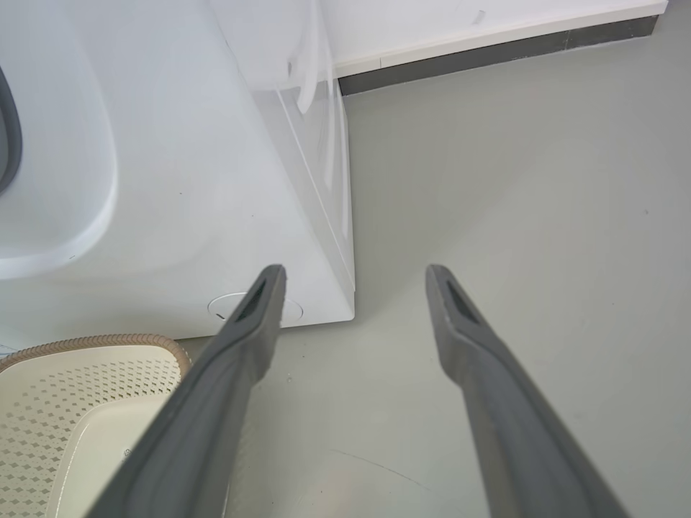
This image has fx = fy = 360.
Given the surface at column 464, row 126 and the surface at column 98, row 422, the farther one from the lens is the surface at column 464, row 126.
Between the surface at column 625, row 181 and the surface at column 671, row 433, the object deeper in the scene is the surface at column 625, row 181.
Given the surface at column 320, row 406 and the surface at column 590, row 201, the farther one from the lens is the surface at column 590, row 201.
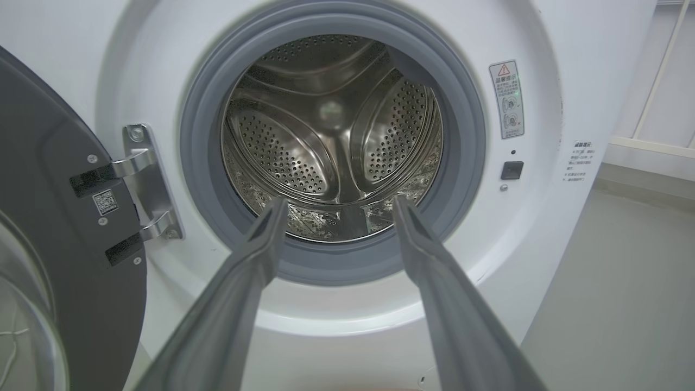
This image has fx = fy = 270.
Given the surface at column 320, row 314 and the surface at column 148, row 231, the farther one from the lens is the surface at column 320, row 314.
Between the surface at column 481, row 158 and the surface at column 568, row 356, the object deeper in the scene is the surface at column 568, row 356.
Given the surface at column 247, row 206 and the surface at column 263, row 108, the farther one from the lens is the surface at column 263, row 108.
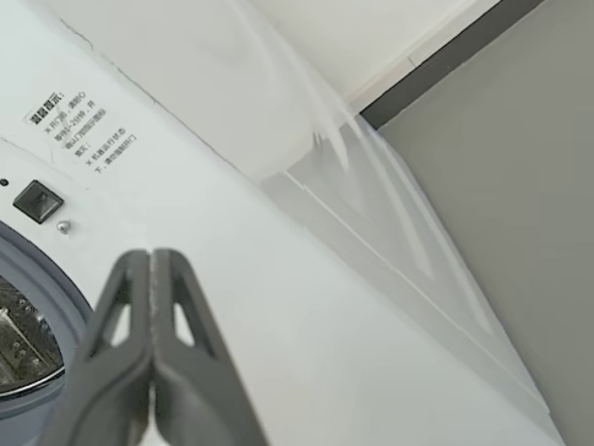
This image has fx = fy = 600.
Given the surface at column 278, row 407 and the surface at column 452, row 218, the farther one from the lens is the surface at column 452, row 218.
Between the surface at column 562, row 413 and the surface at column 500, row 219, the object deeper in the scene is the surface at column 500, row 219.
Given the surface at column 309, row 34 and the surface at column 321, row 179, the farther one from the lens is the surface at column 309, row 34.
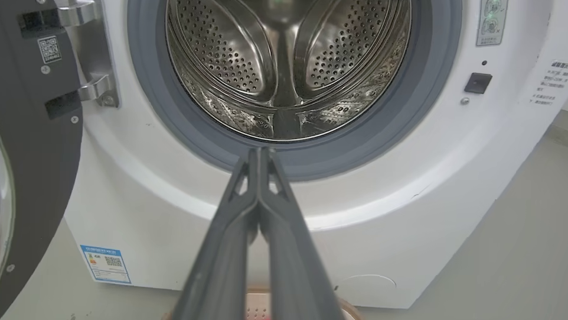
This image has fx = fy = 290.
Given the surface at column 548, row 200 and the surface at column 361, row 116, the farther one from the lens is the surface at column 548, row 200.
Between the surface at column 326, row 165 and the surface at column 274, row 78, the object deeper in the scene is the surface at column 274, row 78.
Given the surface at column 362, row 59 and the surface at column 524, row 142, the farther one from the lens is the surface at column 362, row 59.
